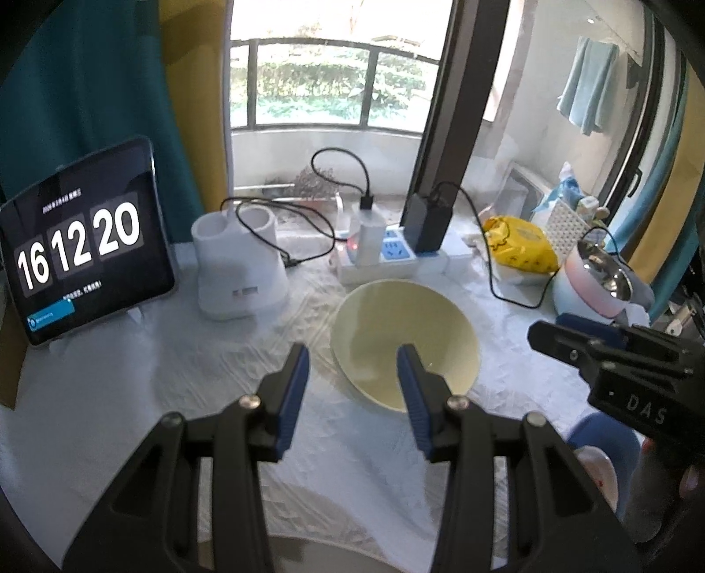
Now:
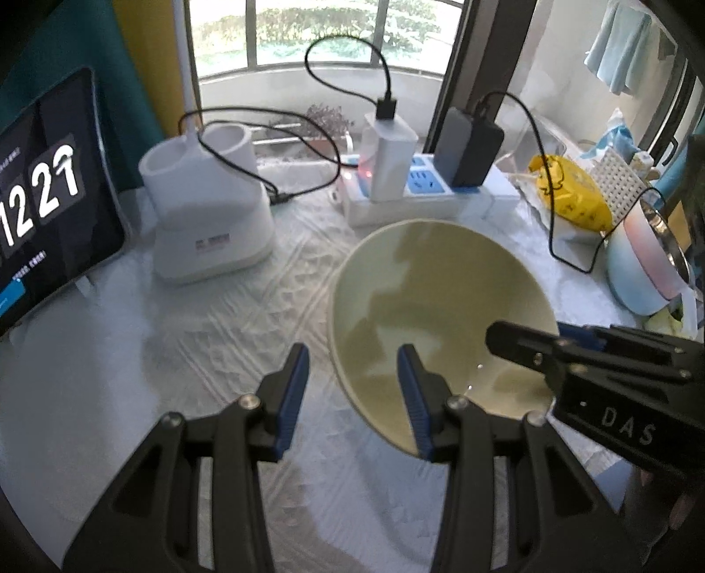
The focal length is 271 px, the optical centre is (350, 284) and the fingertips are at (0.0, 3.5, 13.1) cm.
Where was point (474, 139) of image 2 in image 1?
[429, 219]
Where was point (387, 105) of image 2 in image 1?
[367, 199]
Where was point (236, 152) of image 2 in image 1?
[265, 230]
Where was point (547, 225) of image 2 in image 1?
[495, 274]
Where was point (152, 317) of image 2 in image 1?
[198, 342]
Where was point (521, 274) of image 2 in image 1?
[461, 318]
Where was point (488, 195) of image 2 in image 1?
[445, 256]
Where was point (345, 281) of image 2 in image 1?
[339, 321]
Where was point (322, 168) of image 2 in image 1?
[321, 240]
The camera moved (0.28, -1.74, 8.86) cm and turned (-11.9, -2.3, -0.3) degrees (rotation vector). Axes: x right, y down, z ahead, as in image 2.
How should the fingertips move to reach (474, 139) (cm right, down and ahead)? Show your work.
In image 1: (429, 219)
Lens distortion: too large to triangulate
Depth ~ 17.7 cm
Right of the camera ~ 9.9 cm
Down from the camera ~ -11.5 cm
From the fingertips = (right, down, depth) - fingertips = (9.9, -11.5, 17.7) - (0.0, 3.5, 13.1) = (9.9, -15.0, 4.6) cm
Would the fingertips close on that exact spot? no
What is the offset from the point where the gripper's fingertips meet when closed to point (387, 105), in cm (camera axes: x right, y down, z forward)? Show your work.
In image 1: (367, 199)
Lens distortion: too large to triangulate
Depth ~ 16.0 cm
Right of the camera ~ 2.6 cm
Down from the camera ~ -12.7 cm
From the fingertips = (right, down, depth) - fingertips = (2.6, -12.7, 16.0) - (0.0, 3.5, 13.1) = (2.6, -16.2, 2.9) cm
Would the fingertips close on that exact spot? no
